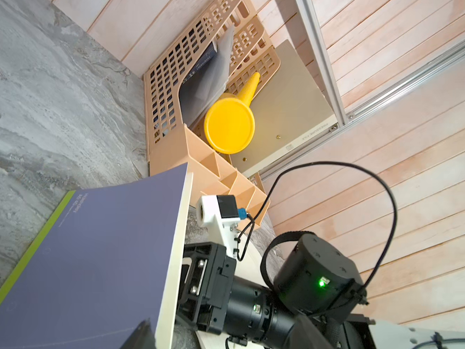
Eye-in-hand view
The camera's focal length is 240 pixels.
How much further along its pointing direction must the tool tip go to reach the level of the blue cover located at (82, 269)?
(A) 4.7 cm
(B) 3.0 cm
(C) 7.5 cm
(C) 7.5 cm
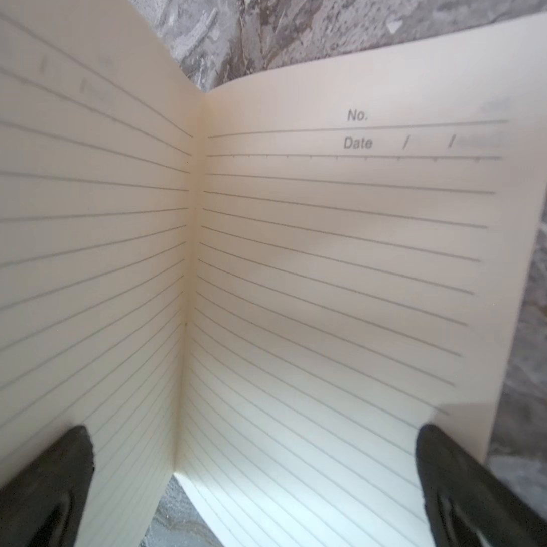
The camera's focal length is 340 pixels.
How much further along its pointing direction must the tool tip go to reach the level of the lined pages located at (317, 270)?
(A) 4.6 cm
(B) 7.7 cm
(A) 4.6 cm
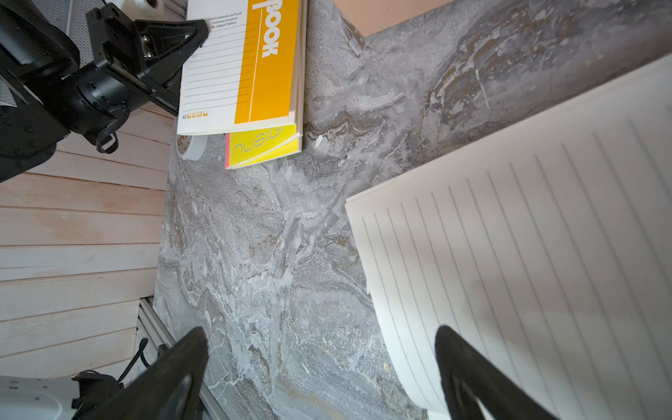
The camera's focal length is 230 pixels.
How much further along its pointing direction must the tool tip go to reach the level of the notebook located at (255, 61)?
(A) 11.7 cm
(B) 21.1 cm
(B) 21.1 cm
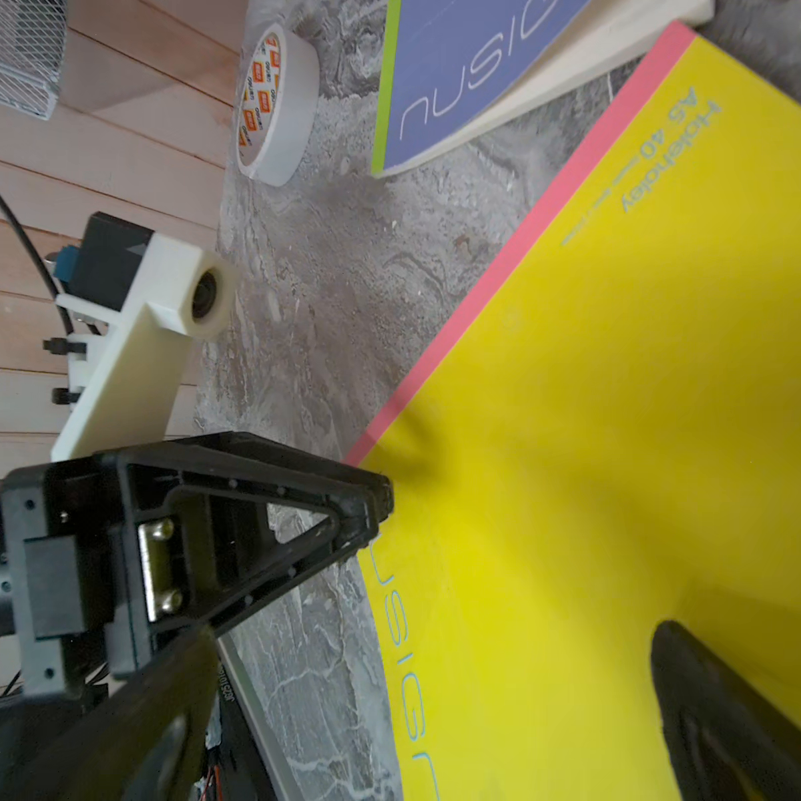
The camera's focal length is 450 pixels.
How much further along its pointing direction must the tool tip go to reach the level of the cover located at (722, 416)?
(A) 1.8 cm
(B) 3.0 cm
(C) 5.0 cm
(B) 3.0 cm
